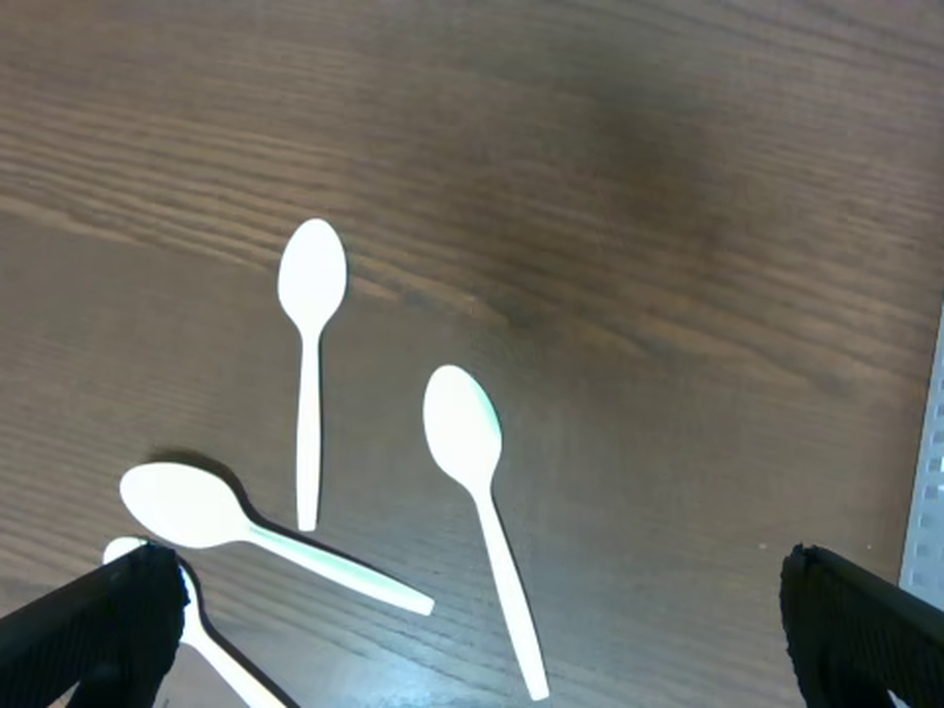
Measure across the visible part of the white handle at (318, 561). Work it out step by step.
True size ≈ 10.0 cm
Edges: (250, 534), (431, 606)
Size in the image = √((431 - 250)² + (606 - 534)²) = 195 px
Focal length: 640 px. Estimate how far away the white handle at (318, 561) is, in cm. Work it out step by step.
Depth = focal length × true size / size in the image = 640 × 10.0 / 195 = 32.8 cm
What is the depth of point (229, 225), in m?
0.362
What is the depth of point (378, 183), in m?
0.362
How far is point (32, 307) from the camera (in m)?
0.359
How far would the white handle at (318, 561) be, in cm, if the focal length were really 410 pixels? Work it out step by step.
Depth = focal length × true size / size in the image = 410 × 10.0 / 195 = 21.0 cm
